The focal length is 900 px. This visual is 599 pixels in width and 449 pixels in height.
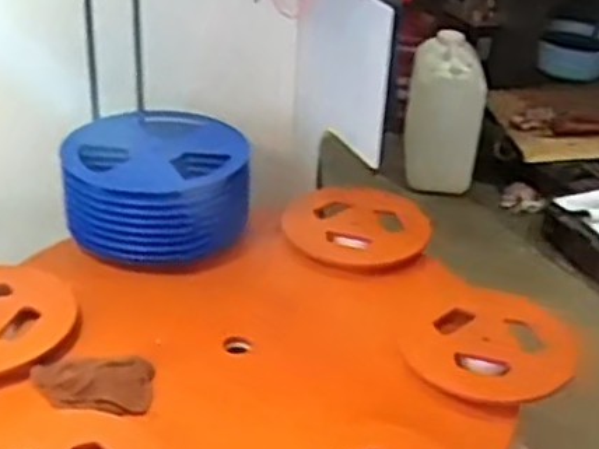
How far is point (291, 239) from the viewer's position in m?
1.627

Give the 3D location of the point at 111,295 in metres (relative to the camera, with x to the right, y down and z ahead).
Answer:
(-0.310, 0.118, 1.508)

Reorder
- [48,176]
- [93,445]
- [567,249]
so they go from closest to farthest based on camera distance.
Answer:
[93,445]
[48,176]
[567,249]

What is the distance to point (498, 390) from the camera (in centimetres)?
132.3

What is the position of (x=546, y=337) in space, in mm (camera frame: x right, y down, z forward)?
(392, 180, 1423)

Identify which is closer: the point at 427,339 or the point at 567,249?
the point at 427,339

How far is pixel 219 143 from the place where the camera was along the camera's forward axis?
5.370 feet

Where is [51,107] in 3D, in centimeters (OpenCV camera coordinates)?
(-48.1, -22.8, 177.3)

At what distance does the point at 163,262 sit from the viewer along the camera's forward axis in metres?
1.623

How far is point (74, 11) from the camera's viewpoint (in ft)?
5.521

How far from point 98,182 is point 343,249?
438mm

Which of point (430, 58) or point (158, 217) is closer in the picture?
point (158, 217)

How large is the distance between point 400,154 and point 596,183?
615 mm

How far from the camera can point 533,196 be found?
2.772 meters

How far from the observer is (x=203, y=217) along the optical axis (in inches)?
63.23

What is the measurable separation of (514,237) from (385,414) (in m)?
1.510

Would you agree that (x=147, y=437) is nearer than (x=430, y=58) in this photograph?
Yes

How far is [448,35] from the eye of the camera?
2.809 metres

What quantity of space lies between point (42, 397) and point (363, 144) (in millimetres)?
863

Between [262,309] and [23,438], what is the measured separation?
0.447 meters

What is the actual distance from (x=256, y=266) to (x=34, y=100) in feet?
1.894

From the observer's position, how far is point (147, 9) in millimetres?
1878

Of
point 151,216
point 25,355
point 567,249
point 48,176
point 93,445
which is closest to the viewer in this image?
point 93,445
